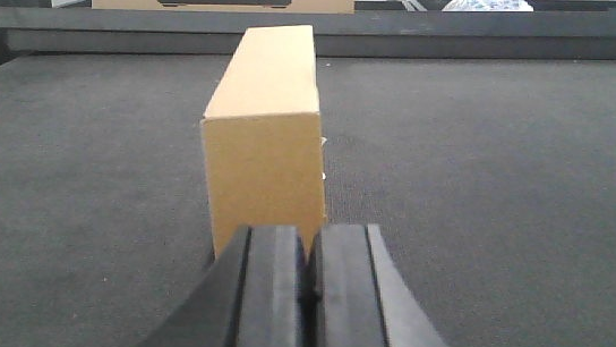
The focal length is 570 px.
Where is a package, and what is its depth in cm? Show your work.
Position in the image: (265, 150)
Endpoints: (203, 144), (320, 135)
Size in pixels = sqrt((320 - 203)**2 + (144 - 135)**2) = 117 px
Real size ~ 6.6 cm
Distance from the camera = focal length * real size / size in pixels = 570 * 6.6 / 117 = 32.2 cm
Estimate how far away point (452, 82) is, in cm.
84.4
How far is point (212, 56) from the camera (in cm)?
99.3
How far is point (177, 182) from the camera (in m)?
0.520
